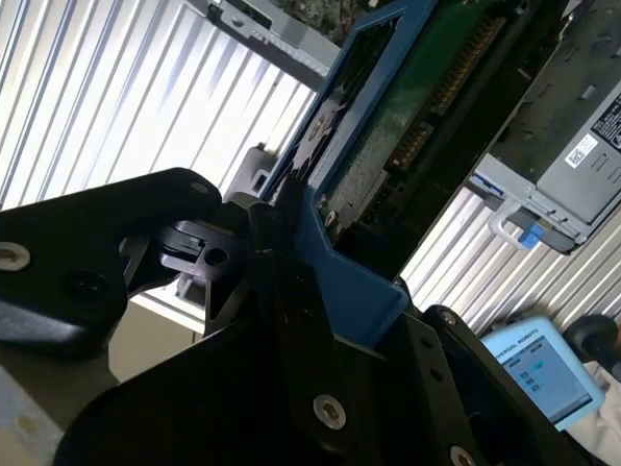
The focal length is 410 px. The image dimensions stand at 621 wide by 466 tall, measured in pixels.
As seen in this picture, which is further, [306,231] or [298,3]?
[298,3]

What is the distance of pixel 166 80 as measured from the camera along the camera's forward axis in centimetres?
45.4

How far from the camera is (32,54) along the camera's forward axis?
1.448 feet

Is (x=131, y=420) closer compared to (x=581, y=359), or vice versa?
(x=131, y=420)

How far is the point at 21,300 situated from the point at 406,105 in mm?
107

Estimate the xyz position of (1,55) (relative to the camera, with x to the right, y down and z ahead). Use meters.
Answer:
(-0.339, -0.194, 0.441)

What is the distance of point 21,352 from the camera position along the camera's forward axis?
63mm

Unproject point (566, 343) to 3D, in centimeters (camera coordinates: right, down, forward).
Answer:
(35.5, 15.3, 57.3)

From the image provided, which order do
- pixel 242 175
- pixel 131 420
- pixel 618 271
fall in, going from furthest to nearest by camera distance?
pixel 618 271, pixel 242 175, pixel 131 420

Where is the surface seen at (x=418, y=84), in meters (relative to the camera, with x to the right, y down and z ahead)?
(0.032, -0.044, 0.122)

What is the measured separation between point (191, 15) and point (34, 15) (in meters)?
0.166

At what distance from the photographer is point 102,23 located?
1.416 ft

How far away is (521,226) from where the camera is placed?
0.377 metres

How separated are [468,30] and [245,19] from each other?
236 millimetres

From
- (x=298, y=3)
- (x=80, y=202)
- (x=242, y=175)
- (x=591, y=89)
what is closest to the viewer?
(x=80, y=202)

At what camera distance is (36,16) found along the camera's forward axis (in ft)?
1.404

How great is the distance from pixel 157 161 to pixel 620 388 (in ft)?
3.026

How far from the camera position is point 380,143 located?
0.417 ft

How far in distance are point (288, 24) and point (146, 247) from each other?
253 mm

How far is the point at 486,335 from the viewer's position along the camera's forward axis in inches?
22.35

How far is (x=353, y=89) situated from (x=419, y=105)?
0.189 feet

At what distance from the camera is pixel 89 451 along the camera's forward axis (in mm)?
53

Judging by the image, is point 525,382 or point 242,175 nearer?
point 242,175
